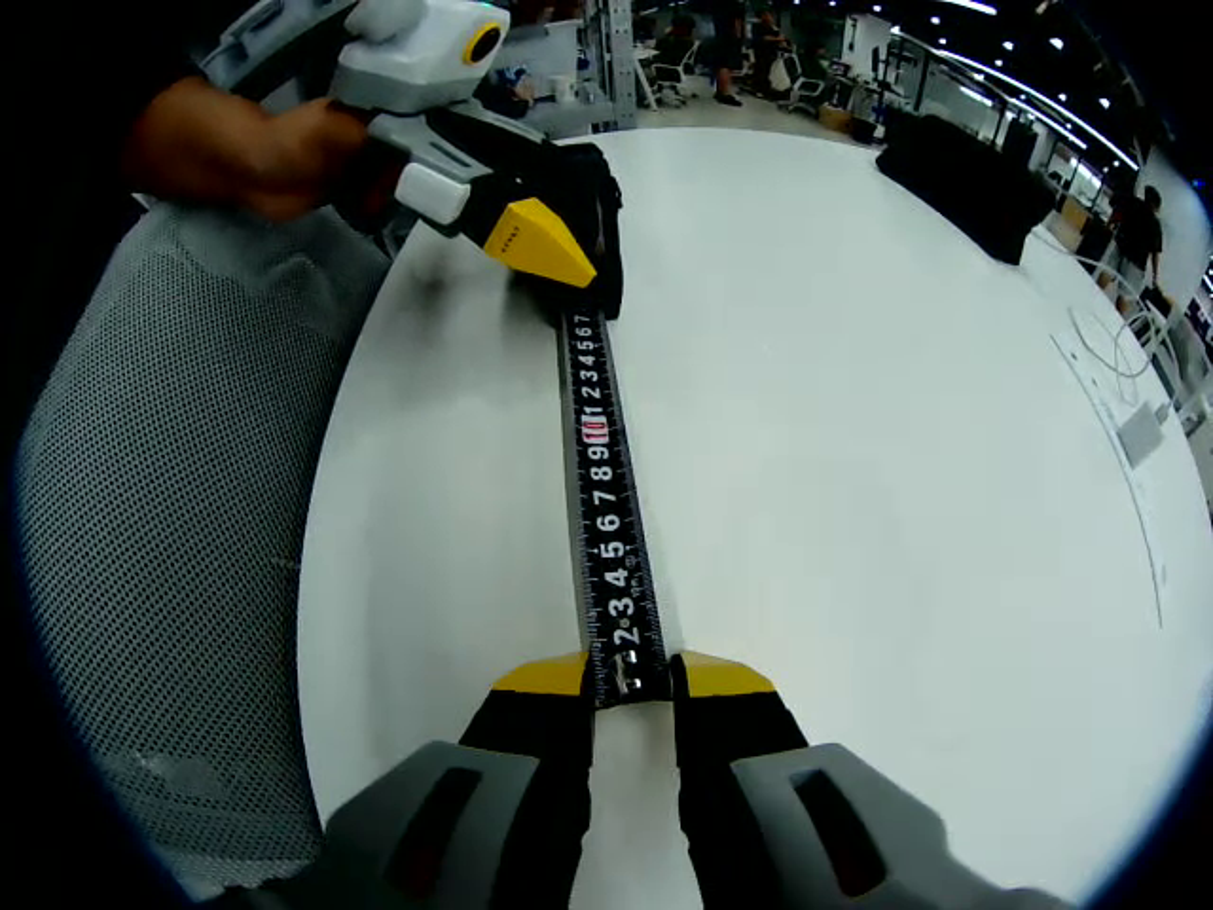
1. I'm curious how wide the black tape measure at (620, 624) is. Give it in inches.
Around 0.9 in.
